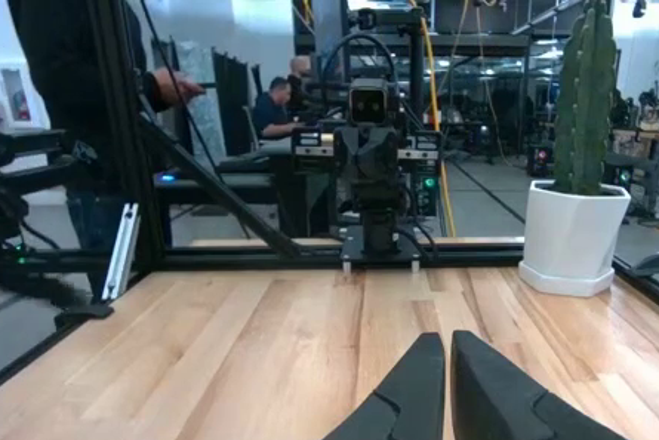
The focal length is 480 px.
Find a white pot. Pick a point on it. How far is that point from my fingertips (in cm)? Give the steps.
Where the fingertips would meet: pixel (448, 350), depth ≈ 10.9 cm
White pot: pixel (572, 227), depth ≈ 62.3 cm
Ahead = object depth − fingertip depth = 62.3 − 10.9 = 51.4 cm
Right of the fingertips ≈ 21.1 cm
Down from the fingertips ≈ -7.3 cm
Total distance = √(ahead² + right² + down²) = √(51.4² + 21.1² + (-7.3)²) = 56.0 cm
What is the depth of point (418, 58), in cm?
143.5
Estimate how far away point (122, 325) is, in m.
0.569
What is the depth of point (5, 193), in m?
0.703
